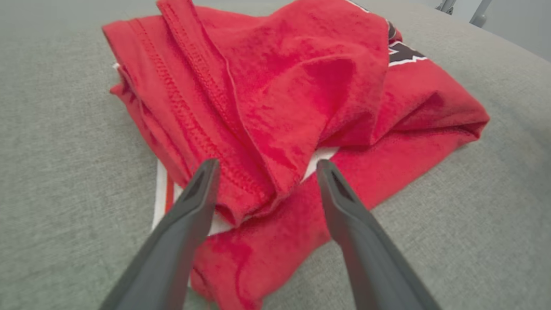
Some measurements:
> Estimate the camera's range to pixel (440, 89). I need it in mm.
It's 146 mm away.
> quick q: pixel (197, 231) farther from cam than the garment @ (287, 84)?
no
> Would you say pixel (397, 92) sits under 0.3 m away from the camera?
yes
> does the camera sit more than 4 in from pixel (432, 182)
yes
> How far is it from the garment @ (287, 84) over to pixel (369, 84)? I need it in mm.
Approximately 43 mm.
